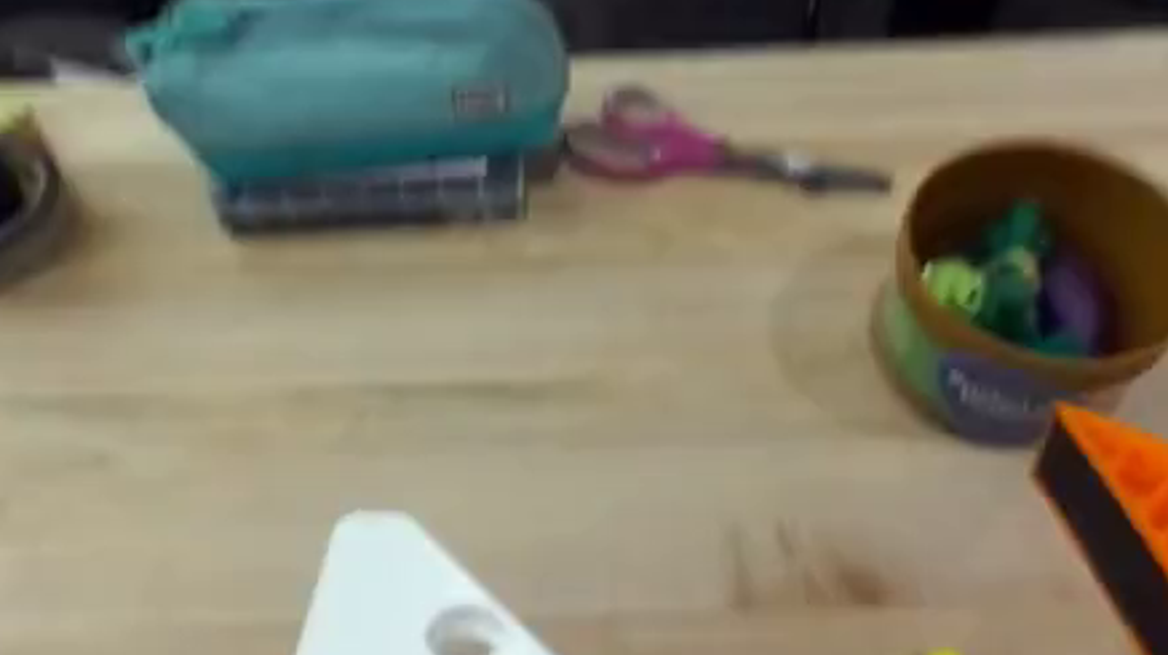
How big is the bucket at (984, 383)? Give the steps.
Physical span ≈ 15.2 cm
Opposite edges: (938, 418), (1118, 165)
Span in the image = √((1118 − 938)² + (418 − 165)²) = 310 px
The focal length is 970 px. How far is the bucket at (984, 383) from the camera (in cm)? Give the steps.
Distance = focal length × physical span ÷ span in the image = 970 × 15.2 ÷ 310 = 47.6 cm
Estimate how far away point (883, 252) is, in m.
0.58
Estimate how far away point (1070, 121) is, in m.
0.63
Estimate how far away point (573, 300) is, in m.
0.57
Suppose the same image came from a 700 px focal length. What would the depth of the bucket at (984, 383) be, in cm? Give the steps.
Distance = focal length × physical span ÷ span in the image = 700 × 15.2 ÷ 310 = 34.3 cm
